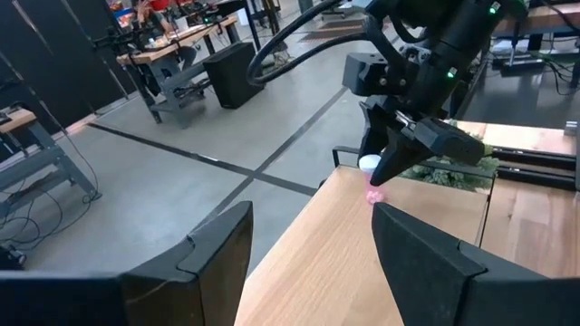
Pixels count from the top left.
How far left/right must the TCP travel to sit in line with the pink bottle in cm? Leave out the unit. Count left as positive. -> -7.9
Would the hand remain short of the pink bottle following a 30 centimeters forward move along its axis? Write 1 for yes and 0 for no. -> 0
